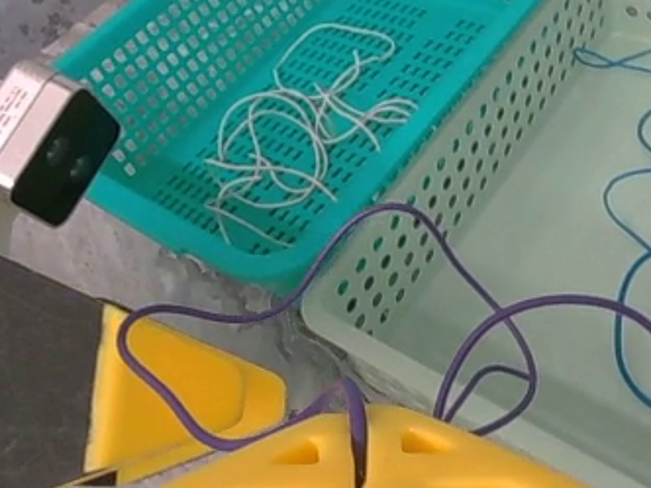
Query: How far does the spot at (234, 191) lie from the point of view of this shot (meters)? Answer in JSON.
Result: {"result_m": 0.527}
Query: Along the viewing direction, how far away is the spot at (99, 118) (meters)? Answer in JSON.
Result: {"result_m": 0.249}
Query: need distance the spot at (559, 224) to the spot at (234, 191)
Measure in meters. Answer in JSON.
Result: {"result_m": 0.217}
Query: For this photo, is the spot at (171, 445) or the spot at (559, 224) closer to the camera? Answer in JSON.
Result: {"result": "spot at (171, 445)"}
Query: Could you estimate how far the spot at (526, 95) is from the camera (meters)? Answer in JSON.
Result: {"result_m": 0.454}
Query: Please report the distance between the lens and the spot at (483, 179). Measure in meters. Answer in JSON.
Result: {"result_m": 0.455}
Query: If I drew a straight line from the spot at (171, 445) to the spot at (99, 118), how long would it be (meters)? Answer in JSON.
Result: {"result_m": 0.117}
Query: How much distance lies between the spot at (526, 95) and the spot at (528, 75), point to point (meters)? Answer in JSON.
Result: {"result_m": 0.013}
